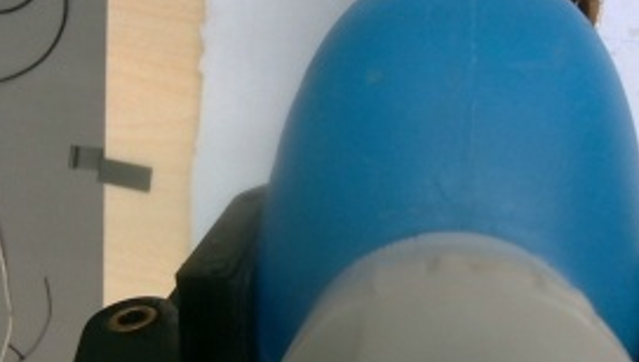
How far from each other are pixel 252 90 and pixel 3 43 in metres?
0.98

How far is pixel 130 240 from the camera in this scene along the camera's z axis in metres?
0.46

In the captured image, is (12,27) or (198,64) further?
(12,27)

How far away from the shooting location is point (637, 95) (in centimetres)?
36.0

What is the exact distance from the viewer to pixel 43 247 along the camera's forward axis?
123.1cm

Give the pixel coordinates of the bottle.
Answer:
(452, 125)

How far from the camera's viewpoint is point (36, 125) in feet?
3.84

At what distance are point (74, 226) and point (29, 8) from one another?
1.542ft

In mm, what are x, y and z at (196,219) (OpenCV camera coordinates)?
(-102, 33, 441)

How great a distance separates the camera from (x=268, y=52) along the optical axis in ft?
1.30

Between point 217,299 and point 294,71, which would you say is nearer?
point 217,299

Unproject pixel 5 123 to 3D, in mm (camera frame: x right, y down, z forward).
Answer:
(-672, -124, 1180)

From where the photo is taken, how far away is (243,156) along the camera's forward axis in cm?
41.7

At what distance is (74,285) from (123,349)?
4.297ft

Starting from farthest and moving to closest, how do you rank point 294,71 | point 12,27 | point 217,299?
point 12,27
point 294,71
point 217,299

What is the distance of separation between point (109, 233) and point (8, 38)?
894 millimetres

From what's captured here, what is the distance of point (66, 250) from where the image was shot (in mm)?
1223

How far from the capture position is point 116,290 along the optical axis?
1.537 ft
